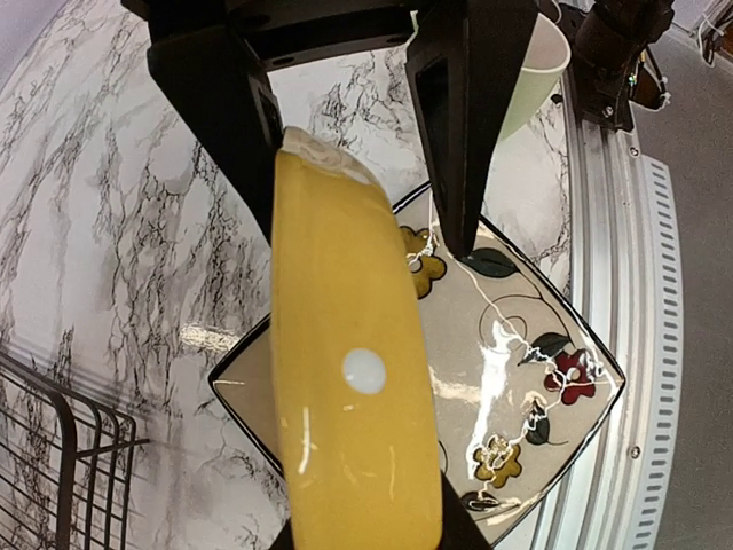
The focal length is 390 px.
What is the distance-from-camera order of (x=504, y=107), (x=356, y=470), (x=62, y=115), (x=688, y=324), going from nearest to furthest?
(x=356, y=470), (x=504, y=107), (x=688, y=324), (x=62, y=115)

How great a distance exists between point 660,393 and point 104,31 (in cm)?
71.3

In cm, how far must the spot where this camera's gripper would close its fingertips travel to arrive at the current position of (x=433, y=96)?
11.3

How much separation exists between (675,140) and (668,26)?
14.1 centimetres

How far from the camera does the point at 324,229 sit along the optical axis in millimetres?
67

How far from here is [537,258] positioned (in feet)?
0.911

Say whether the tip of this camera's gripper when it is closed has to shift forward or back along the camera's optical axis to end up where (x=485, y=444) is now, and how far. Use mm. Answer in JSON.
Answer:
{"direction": "forward", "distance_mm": 138}

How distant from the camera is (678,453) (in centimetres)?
24.0

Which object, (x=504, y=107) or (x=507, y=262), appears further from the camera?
(x=507, y=262)

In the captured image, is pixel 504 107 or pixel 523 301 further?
pixel 523 301

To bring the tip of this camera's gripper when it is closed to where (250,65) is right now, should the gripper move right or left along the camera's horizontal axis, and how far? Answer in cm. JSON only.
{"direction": "left", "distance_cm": 3.0}

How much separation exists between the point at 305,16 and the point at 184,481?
0.278 meters

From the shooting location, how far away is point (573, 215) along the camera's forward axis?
0.947ft

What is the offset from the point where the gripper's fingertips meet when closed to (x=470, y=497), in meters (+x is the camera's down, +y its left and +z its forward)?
(0.086, -0.062, 0.127)

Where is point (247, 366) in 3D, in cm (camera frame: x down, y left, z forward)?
(5.2, 7.8, 23.0)

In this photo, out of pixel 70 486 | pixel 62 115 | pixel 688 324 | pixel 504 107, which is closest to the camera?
pixel 504 107

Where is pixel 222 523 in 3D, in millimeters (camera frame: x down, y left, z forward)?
(166, 105, 220)

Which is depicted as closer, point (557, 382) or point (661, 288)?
point (557, 382)

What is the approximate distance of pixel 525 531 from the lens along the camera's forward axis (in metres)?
0.226

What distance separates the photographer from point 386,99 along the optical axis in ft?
1.013

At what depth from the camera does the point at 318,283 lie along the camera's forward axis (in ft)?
0.204

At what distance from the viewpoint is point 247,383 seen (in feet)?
0.748

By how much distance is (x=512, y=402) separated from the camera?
0.783ft

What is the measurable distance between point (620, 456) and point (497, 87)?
29.0cm

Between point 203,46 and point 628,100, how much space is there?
434 millimetres

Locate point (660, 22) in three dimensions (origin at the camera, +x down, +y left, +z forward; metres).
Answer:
(-0.228, -0.250, 0.219)

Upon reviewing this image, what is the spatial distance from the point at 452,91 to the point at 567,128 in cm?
29.2
